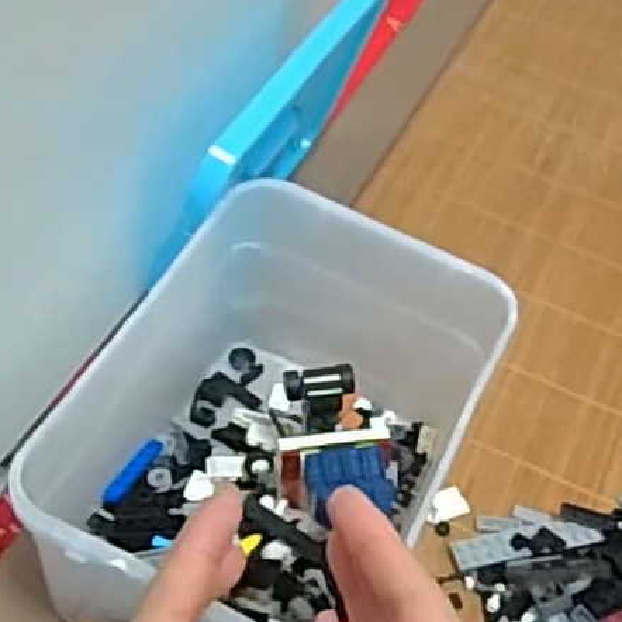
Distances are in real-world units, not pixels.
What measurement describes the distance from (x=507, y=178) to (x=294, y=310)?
236 millimetres

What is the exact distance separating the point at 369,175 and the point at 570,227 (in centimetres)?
14.2

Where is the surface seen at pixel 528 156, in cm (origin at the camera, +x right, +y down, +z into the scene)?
(15.8, -11.1, 73.3)

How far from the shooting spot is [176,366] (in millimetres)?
527

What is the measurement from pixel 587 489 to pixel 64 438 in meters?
0.290

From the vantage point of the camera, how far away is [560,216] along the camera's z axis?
0.694 metres

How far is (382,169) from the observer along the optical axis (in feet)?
2.259

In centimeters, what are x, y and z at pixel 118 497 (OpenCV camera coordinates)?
(-9.2, 9.0, 47.5)

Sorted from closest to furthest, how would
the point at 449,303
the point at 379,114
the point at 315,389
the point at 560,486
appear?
the point at 315,389, the point at 449,303, the point at 560,486, the point at 379,114

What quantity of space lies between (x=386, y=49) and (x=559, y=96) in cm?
13.9

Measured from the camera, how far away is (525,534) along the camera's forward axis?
0.510 metres

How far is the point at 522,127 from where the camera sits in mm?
754

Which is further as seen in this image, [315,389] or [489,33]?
[489,33]

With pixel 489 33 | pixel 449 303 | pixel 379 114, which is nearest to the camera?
pixel 449 303

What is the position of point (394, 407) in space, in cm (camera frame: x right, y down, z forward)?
(4.7, 5.4, 55.9)

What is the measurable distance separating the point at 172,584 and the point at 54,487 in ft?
0.431

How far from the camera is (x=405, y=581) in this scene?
0.990 feet

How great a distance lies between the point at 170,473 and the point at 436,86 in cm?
41.0

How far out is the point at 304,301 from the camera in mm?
548

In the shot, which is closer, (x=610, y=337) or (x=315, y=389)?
(x=315, y=389)

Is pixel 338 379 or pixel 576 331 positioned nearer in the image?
pixel 338 379

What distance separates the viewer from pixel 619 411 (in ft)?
1.911

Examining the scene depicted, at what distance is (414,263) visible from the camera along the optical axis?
48.8 centimetres
